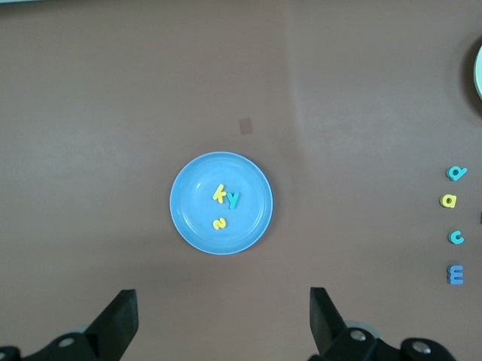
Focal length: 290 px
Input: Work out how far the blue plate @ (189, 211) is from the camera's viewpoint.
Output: Around 57.7 cm
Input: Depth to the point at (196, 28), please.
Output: Around 57.5 cm
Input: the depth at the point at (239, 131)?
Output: Around 57.7 cm
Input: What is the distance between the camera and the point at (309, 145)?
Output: Around 57.2 cm
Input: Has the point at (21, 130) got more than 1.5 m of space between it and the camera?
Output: No
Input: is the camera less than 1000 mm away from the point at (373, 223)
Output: Yes
